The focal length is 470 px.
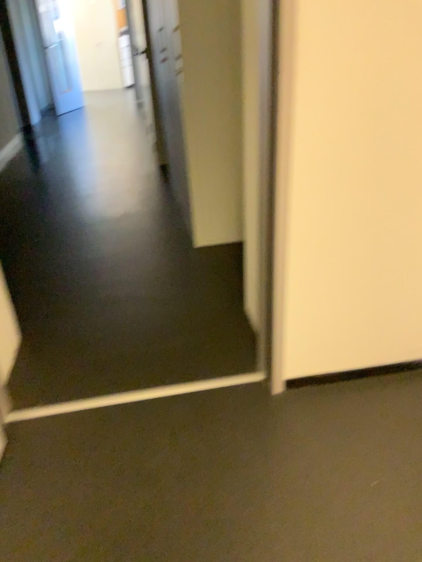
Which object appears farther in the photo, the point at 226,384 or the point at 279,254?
the point at 226,384

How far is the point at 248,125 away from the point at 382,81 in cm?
52

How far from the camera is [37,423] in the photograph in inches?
61.9

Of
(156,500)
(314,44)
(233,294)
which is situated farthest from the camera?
(233,294)

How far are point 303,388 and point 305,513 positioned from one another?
49 centimetres

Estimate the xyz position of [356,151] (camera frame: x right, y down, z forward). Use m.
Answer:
(0.41, -0.34, 1.31)

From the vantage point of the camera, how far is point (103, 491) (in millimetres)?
1329

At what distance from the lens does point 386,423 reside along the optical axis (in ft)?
4.94

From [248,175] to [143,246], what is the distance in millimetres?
1340

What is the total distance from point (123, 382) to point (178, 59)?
1.60 meters

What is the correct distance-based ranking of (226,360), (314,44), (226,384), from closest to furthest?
1. (314,44)
2. (226,384)
3. (226,360)

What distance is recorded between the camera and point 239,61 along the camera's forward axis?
7.40ft

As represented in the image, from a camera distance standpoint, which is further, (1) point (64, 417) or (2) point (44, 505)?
(1) point (64, 417)

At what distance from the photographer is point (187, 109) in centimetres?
242

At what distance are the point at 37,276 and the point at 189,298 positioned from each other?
0.91m

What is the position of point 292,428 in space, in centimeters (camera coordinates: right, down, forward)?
(26, 49, 151)

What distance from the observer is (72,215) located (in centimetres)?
345

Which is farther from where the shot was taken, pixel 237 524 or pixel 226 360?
pixel 226 360

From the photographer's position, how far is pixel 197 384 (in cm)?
171

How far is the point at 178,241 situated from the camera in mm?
2898

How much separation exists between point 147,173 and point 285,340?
3048 millimetres

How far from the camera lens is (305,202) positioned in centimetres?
135

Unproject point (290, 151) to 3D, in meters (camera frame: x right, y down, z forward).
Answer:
(0.22, -0.33, 1.27)
